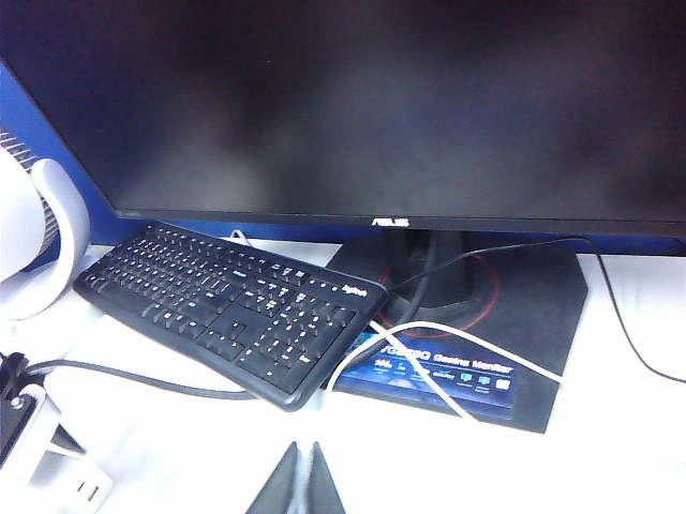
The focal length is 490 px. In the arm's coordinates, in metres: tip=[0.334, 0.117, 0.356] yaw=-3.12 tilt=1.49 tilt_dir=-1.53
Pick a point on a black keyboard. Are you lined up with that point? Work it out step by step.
Black keyboard: at (230, 310)
Where the gripper would land if lowered straight down: below the picture
Gap right in the picture ~ -0.186 m
Gap up in the picture ~ 0.323 m
Picture right, in the arm's axes = (cos(yaw), sin(yaw)) = (cos(-3.12), sin(-3.12)) = (-1.000, -0.022)
Picture up, in the arm's axes = (-sin(yaw), cos(yaw)) = (0.022, -1.000)
Move = gap right * picture right + gap up * picture up = -0.186 * (-1.000, -0.022) + 0.323 * (0.022, -1.000) = (0.193, -0.319) m
Target = tip + move = (0.334, 0.117) + (0.193, -0.319) = (0.527, -0.202) m
Length of the move = sqrt(0.193**2 + (-0.319)**2) = 0.373 m
Lined up (within 0.02 m)? 0.373 >= 0.02, so no
